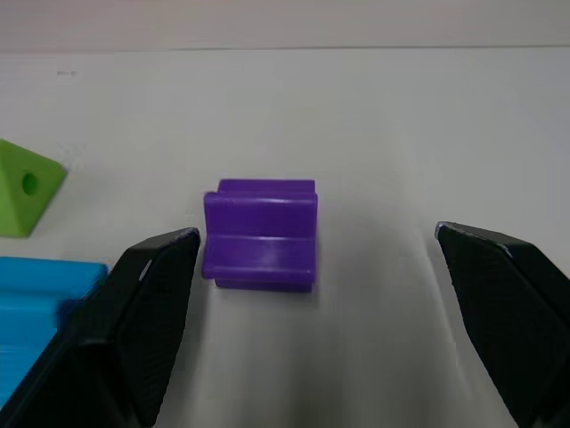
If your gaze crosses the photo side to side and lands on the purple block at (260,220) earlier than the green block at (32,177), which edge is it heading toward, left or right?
left
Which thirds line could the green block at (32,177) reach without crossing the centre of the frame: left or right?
left
